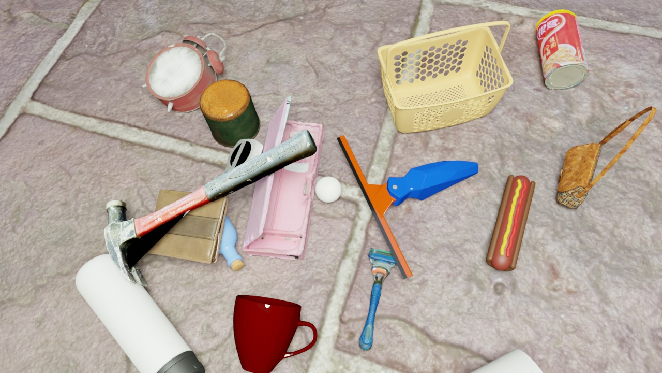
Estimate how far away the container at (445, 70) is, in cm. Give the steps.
Opposite edges: (383, 92), (506, 65)
Real size ≈ 19.5 cm
Apparent size = sqrt((506 - 383)^2 + (92 - 65)^2) = 126 px
Focal length ≈ 470 px
Distance = focal length * real size / apparent size = 470 * 19.5 / 126 = 72.7 cm
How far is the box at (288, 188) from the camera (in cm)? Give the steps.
Opposite edges: (290, 97), (258, 256)
Real size ≈ 24.2 cm
Apparent size = sqrt((290 - 258)^2 + (256 - 97)^2) = 162 px
Distance = focal length * real size / apparent size = 470 * 24.2 / 162 = 70.2 cm
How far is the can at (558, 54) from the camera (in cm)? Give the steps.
Opposite edges: (554, 10), (568, 88)
Real size ≈ 13.4 cm
Apparent size = sqrt((568 - 554)^2 + (88 - 10)^2) = 79 px
Distance = focal length * real size / apparent size = 470 * 13.4 / 79 = 79.7 cm
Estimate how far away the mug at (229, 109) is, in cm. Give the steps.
Opposite edges: (217, 81), (241, 139)
Real size ≈ 10.4 cm
Apparent size = sqrt((241 - 217)^2 + (139 - 81)^2) = 63 px
Distance = focal length * real size / apparent size = 470 * 10.4 / 63 = 77.6 cm
